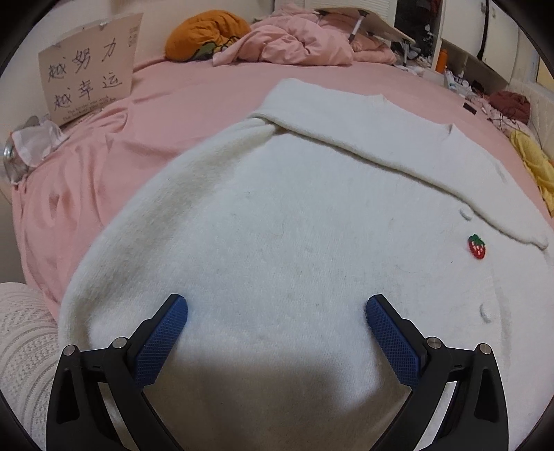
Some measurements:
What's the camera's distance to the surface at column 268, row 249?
11.1 centimeters
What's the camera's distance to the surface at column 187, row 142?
17.3 centimeters
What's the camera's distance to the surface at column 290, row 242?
11.5 centimeters
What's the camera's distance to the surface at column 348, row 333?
8.8 centimeters
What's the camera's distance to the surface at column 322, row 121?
19.0 centimeters
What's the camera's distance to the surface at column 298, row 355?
8.3 centimeters
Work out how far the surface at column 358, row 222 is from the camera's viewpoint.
12.4 centimeters
